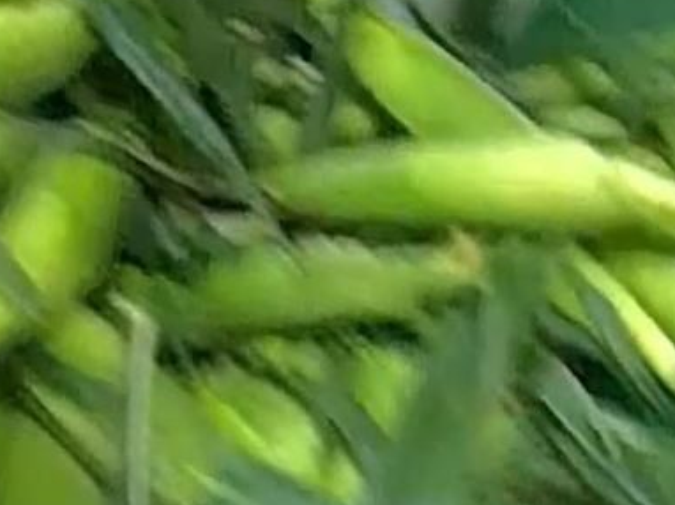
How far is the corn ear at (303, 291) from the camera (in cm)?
73.8
